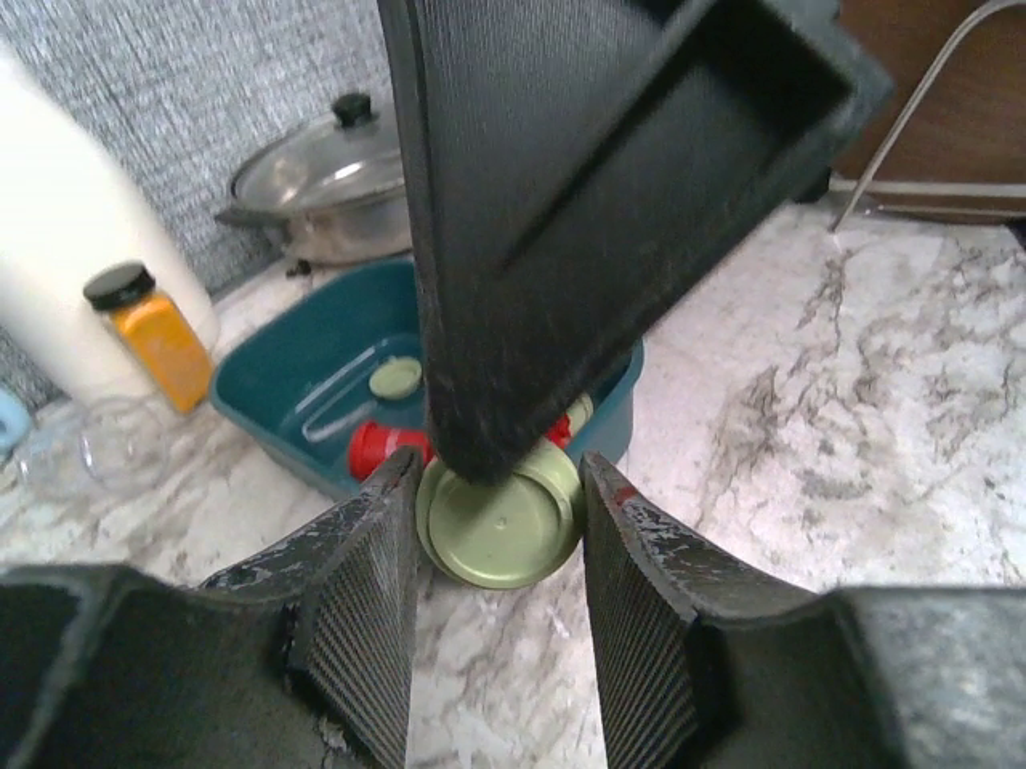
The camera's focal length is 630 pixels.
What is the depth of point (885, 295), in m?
0.404
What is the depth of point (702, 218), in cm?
8.8
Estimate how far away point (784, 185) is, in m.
0.078
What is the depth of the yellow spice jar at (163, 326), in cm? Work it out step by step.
Actual size ≈ 4.2 cm
Edges: (132, 352), (182, 312)
Size in the image = √((182 - 132)² + (352 - 312)²) = 64 px
Depth = focal length · actual size / size in the image = 630 · 4.2 / 64 = 41.3 cm
